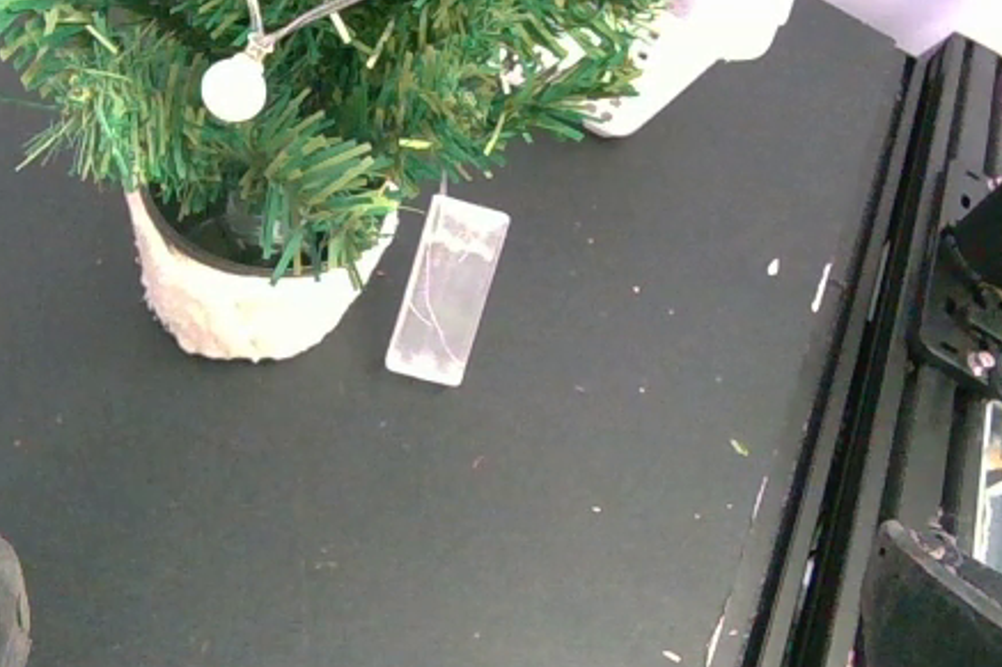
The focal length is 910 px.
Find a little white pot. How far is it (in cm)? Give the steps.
Location: (223, 310)
Endpoints: (139, 261), (327, 335)
Size in pixels = sqrt((327 - 139)^2 + (335 - 261)^2) = 202 px
Real size: about 8.0 cm
Distance = focal length * real size / size in pixels = 910 * 8.0 / 202 = 36.0 cm
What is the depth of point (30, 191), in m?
0.39
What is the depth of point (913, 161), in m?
0.62
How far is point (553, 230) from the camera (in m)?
0.47
